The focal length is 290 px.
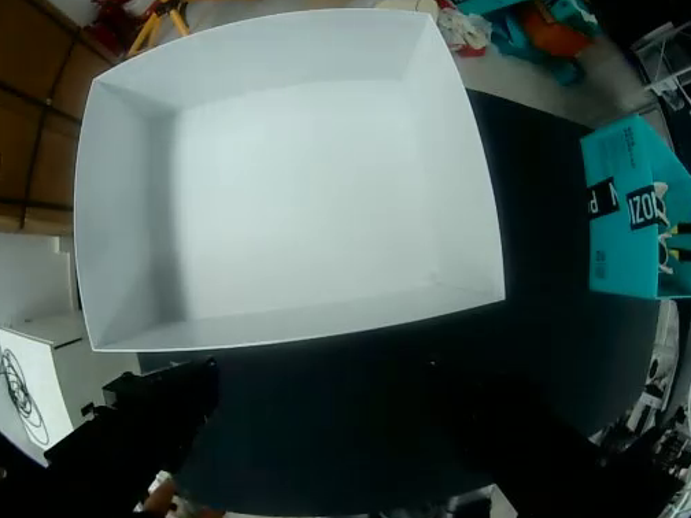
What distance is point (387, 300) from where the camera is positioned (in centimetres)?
31.0

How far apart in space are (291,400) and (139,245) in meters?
0.280

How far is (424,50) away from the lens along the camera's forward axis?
0.254m

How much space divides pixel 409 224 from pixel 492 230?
0.142m

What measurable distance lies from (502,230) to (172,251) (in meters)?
0.449

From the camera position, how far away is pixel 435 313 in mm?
228

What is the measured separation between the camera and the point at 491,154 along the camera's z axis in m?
0.367

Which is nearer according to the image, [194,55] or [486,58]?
[194,55]

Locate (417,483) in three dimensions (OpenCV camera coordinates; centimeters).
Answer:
(12.8, 36.6, 36.1)

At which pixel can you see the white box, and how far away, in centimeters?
[284,155], 33.6 centimeters

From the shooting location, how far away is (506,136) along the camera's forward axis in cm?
37.1

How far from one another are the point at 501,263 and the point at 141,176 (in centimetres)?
42.1

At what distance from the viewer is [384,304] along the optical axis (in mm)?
294

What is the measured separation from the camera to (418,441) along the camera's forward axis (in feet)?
1.179

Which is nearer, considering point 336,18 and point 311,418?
point 336,18

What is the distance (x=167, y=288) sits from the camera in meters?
0.324

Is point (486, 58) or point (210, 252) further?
point (486, 58)

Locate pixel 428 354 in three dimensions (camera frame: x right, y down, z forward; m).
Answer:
(0.111, 0.125, 0.359)
